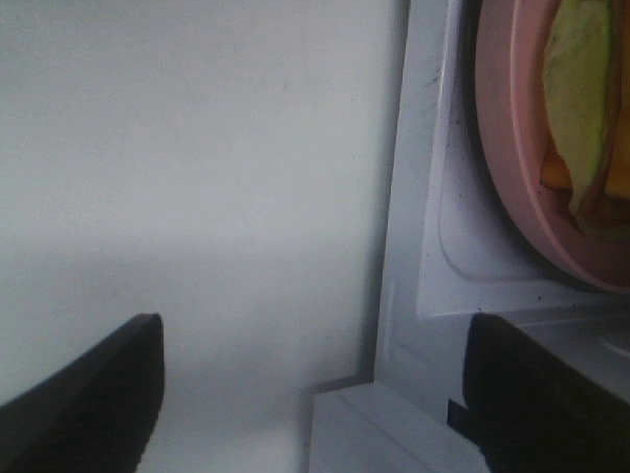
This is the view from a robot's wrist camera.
Is the surface at (125, 76) in front of the surface at (376, 30), as seen from the camera?
Yep.
Where along the depth axis is the surface at (25, 272), counting from the camera? Roughly is fine. Use a full sentence.
Measured from the camera, the surface at (25, 272) is 211 mm away.
Less than 300 mm from the camera: is that where the surface at (210, 256) is?
Yep.
Estimate the distance that separates the surface at (210, 256) and the surface at (125, 76). Roughly is fine. Use a full sentence.
distance from the surface at (210, 256) to the surface at (125, 76) is roughly 86 mm
Less than 150 mm from the camera: is that where the surface at (516, 215) is?
Nope.
Kindly provide the distance between the surface at (376, 30) and the surface at (516, 215). Roughly is fine. Use a full sentence.
The distance of the surface at (376, 30) from the surface at (516, 215) is about 117 mm.
What distance separates the surface at (240, 126) from the camera? Roughly is fine. Use a full sentence.
Relative to the camera, the surface at (240, 126) sits at a depth of 242 mm.
